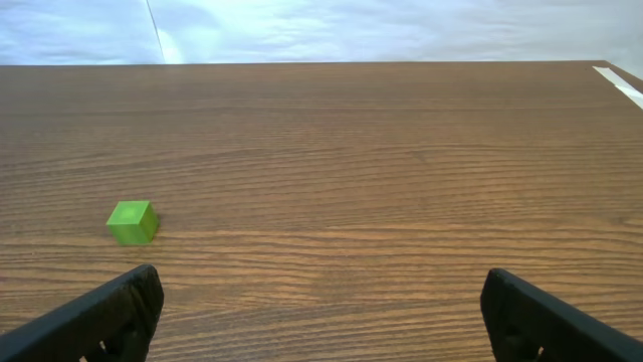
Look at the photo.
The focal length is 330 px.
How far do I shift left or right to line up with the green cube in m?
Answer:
It's 0.156 metres left.
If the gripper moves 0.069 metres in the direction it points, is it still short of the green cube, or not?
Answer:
Yes
